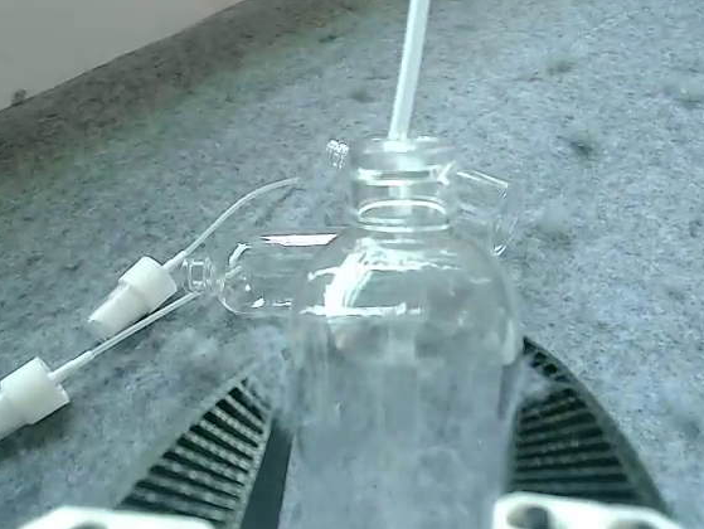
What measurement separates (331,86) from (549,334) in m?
0.262

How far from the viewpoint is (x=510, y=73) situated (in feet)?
1.401

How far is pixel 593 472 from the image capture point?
0.084 metres

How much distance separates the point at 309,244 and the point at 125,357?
0.106 meters

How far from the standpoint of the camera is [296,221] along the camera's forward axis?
31.6 cm

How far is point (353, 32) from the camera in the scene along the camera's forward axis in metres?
0.497

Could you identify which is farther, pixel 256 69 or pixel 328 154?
pixel 256 69

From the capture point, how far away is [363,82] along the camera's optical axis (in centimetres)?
42.9

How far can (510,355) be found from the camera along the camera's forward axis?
0.101 metres

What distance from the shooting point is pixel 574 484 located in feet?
0.272

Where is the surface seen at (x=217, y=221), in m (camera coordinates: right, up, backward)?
(-0.076, 0.025, -0.319)

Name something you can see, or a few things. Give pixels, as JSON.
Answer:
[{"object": "clear bottle", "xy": [403, 334]}]

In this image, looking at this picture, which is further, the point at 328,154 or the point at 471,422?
the point at 328,154

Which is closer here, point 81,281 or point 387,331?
point 387,331

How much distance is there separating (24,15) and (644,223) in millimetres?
441

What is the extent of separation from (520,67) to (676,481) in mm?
322

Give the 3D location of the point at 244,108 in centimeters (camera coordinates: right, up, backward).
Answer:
(-7.7, 11.2, -41.0)

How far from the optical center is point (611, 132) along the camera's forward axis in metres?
0.364
